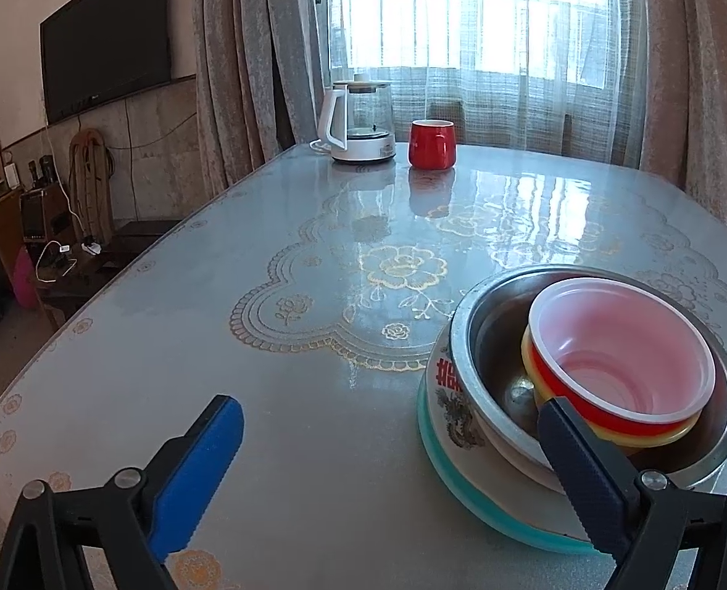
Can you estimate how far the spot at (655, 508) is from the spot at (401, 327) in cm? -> 25.2
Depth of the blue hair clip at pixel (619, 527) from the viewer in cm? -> Not visible
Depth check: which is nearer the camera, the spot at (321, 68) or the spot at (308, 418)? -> spot at (308, 418)
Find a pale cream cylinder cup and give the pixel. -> Not in the image
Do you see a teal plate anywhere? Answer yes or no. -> Yes
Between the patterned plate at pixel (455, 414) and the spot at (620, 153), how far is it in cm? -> 118.5
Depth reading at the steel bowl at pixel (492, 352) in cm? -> 20.7
